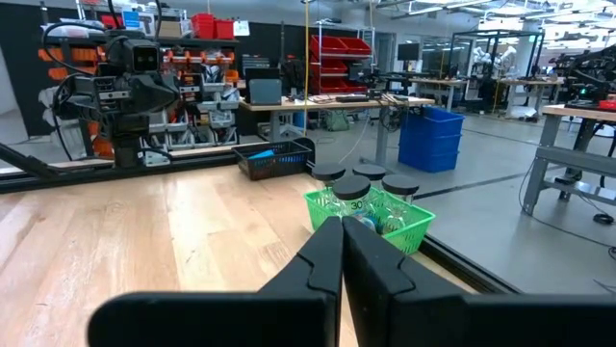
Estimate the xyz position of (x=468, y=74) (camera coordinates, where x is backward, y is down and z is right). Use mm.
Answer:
(-5358, -1748, 2745)

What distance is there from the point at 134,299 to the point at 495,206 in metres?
2.864

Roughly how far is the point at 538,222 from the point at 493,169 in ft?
4.061

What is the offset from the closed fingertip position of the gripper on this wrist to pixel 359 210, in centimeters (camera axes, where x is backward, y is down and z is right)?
(-25.6, 2.2, 4.8)

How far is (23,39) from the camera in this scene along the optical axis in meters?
2.971

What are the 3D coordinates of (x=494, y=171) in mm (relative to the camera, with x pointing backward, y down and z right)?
(-3283, -50, 1957)

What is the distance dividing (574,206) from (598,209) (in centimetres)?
16.3

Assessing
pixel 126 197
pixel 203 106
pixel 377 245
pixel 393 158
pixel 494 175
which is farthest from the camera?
pixel 393 158

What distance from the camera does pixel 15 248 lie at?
0.416 m

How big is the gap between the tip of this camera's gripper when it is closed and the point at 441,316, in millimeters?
69

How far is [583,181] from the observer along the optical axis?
251.7cm

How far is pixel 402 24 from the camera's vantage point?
522.5 cm

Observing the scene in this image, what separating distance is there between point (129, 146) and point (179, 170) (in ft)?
0.369

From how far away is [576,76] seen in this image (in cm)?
218.0

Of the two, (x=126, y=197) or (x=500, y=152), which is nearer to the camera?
(x=126, y=197)

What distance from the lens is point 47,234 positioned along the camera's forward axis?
44.9 centimetres

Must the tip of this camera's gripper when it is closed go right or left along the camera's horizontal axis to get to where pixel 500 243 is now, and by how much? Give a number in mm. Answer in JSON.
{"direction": "right", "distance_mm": 1200}

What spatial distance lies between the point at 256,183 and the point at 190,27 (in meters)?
1.985

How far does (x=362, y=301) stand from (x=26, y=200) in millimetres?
712

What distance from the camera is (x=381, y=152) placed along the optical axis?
10.636 feet

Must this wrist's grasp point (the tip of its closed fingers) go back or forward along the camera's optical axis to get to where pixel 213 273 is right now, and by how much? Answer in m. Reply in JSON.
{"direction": "forward", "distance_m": 0.266}

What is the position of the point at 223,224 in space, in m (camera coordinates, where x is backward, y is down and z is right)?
(-0.489, 0.076, -0.135)

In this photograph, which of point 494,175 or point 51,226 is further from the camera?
point 494,175

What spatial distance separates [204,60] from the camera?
210.4cm

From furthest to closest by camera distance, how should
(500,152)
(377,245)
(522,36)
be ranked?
(522,36) → (500,152) → (377,245)

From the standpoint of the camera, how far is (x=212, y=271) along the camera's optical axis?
379 mm

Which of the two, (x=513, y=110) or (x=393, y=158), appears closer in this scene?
(x=393, y=158)
